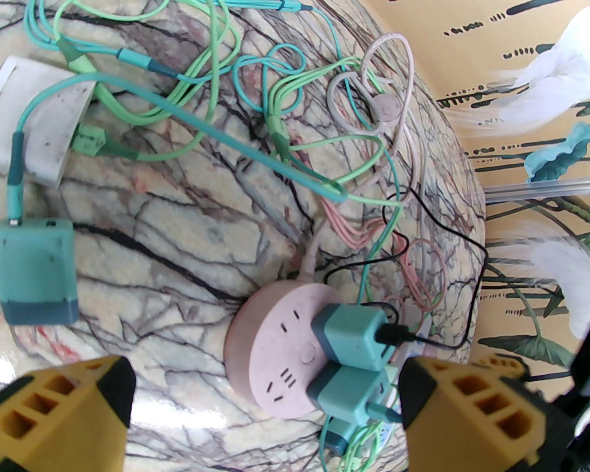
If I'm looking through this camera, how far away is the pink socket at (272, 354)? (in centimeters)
17.6cm

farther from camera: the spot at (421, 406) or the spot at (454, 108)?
The spot at (454, 108)

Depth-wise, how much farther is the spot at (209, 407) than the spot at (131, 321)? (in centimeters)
2.4cm

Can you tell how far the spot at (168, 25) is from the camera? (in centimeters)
17.0cm

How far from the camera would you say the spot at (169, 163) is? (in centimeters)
17.3cm

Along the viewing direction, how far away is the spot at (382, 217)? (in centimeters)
31.1cm

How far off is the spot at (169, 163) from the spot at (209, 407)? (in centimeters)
16.0cm

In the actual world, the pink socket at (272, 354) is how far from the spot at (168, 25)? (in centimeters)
23.0cm

